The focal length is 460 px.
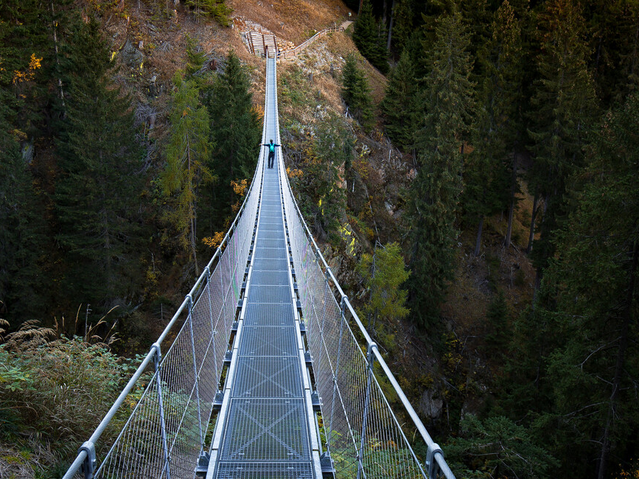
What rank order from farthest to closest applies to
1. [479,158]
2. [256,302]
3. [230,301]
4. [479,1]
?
[479,1] > [479,158] > [256,302] > [230,301]

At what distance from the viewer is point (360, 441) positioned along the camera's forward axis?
3037 millimetres

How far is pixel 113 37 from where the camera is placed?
73.2 ft

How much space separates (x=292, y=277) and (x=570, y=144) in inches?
607

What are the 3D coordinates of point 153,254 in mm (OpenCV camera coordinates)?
(-6938, 630, 18520)

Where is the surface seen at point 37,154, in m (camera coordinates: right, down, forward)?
(-12.68, -3.84, 19.37)

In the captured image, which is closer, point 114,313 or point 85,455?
point 85,455

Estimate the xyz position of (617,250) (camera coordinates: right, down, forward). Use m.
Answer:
(5.09, 0.20, 8.66)

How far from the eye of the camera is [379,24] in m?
34.4

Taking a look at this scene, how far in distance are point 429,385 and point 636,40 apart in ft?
54.9

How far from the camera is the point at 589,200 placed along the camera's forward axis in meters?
9.34

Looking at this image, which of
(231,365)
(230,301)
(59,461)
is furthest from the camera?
(230,301)

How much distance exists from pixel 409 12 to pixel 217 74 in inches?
715

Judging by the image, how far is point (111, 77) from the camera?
20.8 meters

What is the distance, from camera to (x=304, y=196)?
61.1 ft

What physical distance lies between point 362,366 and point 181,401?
137cm

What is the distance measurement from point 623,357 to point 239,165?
13577mm

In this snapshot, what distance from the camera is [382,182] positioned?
23617 millimetres

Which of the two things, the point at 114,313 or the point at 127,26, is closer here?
the point at 114,313

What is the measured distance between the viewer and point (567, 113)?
61.9 feet

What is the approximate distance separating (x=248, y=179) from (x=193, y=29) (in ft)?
44.3

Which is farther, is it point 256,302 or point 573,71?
point 573,71

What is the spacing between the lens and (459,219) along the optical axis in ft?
80.4
